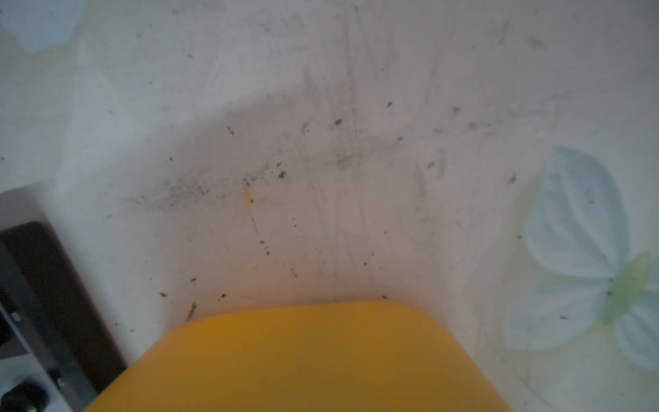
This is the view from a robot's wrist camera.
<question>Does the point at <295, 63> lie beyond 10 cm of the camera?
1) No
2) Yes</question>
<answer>1) No</answer>
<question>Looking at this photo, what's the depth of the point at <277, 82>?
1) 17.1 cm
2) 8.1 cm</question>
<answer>2) 8.1 cm</answer>
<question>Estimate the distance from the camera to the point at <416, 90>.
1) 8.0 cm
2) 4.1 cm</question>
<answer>1) 8.0 cm</answer>
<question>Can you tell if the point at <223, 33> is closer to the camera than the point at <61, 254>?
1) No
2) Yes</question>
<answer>2) Yes</answer>
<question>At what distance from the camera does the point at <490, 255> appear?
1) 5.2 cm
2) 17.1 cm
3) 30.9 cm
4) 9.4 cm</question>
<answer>4) 9.4 cm</answer>
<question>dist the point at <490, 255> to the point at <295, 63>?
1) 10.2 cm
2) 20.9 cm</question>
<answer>1) 10.2 cm</answer>
